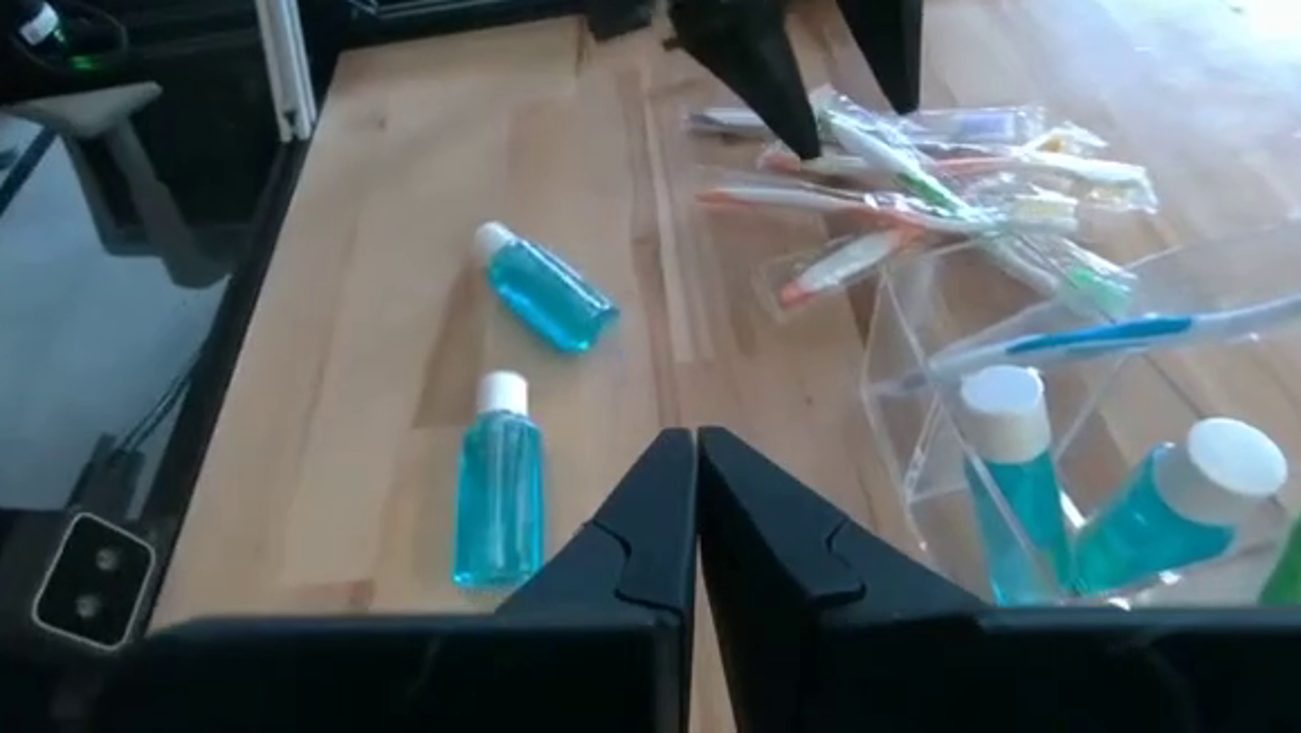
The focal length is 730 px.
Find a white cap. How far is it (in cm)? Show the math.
Position in the image: (1221, 471)
Edge pixels: (1178, 512), (1262, 433)
Size in the image = √((1262 - 1178)² + (512 - 433)²) = 115 px
True size ≈ 2.9 cm
Distance = focal length × true size / size in the image = 730 × 2.9 / 115 = 18.4 cm
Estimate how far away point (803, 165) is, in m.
0.407
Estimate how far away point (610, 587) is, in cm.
6.0
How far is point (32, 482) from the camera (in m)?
1.322
